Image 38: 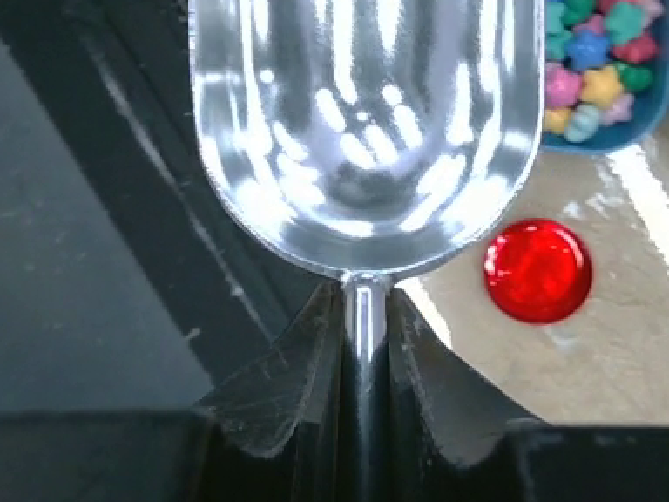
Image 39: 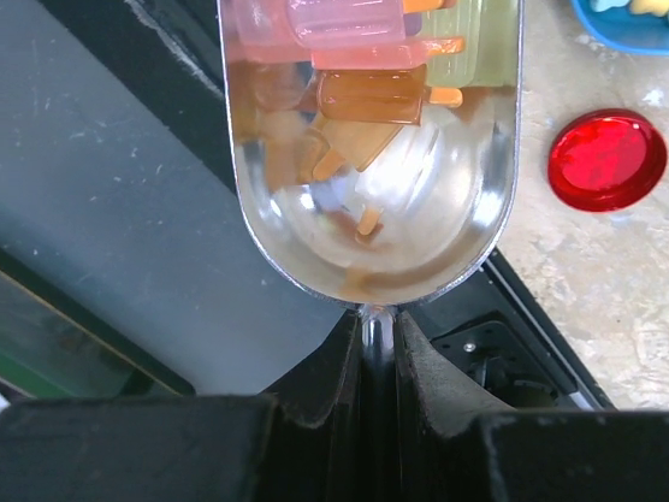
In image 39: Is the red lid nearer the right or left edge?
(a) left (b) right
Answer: (b) right
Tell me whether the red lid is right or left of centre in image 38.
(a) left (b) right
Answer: (b) right
